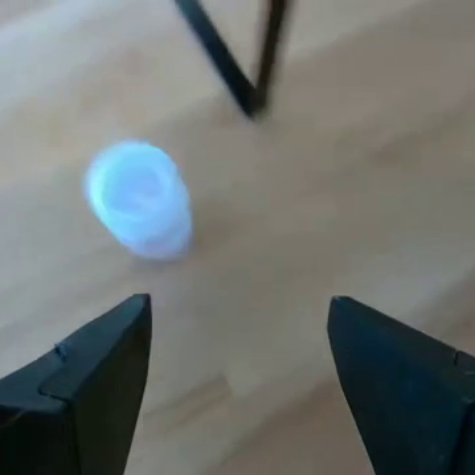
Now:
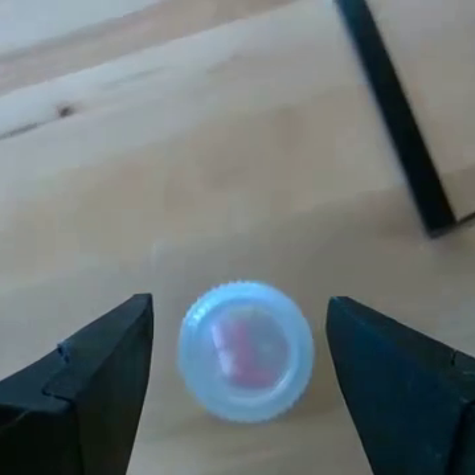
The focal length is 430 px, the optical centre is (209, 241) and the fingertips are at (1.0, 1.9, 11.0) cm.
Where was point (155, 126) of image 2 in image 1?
[32, 78]
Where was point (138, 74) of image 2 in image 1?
[11, 41]
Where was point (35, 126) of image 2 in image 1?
out of view
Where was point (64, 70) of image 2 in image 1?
out of view
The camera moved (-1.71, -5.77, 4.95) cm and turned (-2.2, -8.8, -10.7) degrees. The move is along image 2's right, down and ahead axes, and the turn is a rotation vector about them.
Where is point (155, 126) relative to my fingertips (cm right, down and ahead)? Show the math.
Match in image 1: (32, 78)
Lens distortion: small
Corrected for the turn = (32, 78) rotated by (2.2, 8.8, 10.7) degrees = (136, 43)
Parallax in y = 43 - 126 = -83 px
Pixels from centre = 43 - 241 = -198 px
Depth = (focal length · move down - pixels from centre · move ahead) / parallax = (430 · (-5.77) - (-198) · 4.95) / (-83) = (-2481.1 - (-980.1)) / (-83) = -1501 / (-83) = 18.1 cm
Right of the camera = (x - centre x) · depth / focal length = (155 - 209) · 18.1 / 430 = -2.3 cm
Down from the camera = (y - centre y) · depth / focal length = (126 - 241) · 18.1 / 430 = -4.8 cm
From the fingertips = (right, down, depth) - fingertips = (-2.3, -4.8, 18.1) - (1.0, 1.9, 11.0) = (-3.3, -6.7, 7.1) cm
Between the fingers? no
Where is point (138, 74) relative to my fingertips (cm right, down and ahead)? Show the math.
Match in image 1: (11, 41)
Lens distortion: small
Corrected for the turn = (11, 41) rotated by (2.2, 8.8, 10.7) degrees = (123, 5)
Parallax in y = 5 - 74 = -69 px
Pixels from centre = 5 - 241 = -236 px
Depth = (focal length · move down - pixels from centre · move ahead) / parallax = (430 · (-5.77) - (-236) · 4.95) / (-69) = (-2481.1 - (-1168.2)) / (-69) = -1312.9 / (-69) = 19.0 cm
Right of the camera = (x - centre x) · depth / focal length = (138 - 209) · 19.0 / 430 = -3.1 cm
Down from the camera = (y - centre y) · depth / focal length = (74 - 241) · 19.0 / 430 = -7.4 cm
From the fingertips = (right, down, depth) - fingertips = (-3.1, -7.4, 19.0) - (1.0, 1.9, 11.0) = (-4.1, -9.3, 8.0) cm
Between the fingers? no
